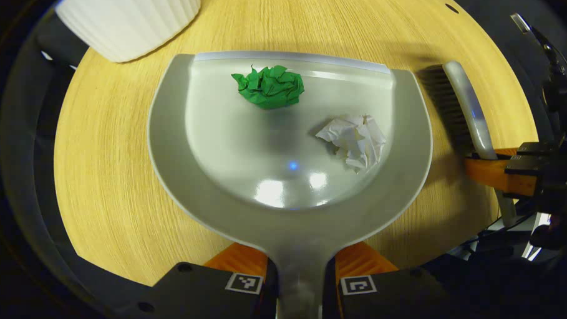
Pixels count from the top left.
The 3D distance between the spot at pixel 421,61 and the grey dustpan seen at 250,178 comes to twenty-five centimetres.
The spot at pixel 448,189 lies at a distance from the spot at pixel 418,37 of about twenty-four centimetres.
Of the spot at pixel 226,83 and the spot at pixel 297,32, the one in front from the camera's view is the spot at pixel 226,83.
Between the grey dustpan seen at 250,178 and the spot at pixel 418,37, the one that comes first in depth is the grey dustpan seen at 250,178.
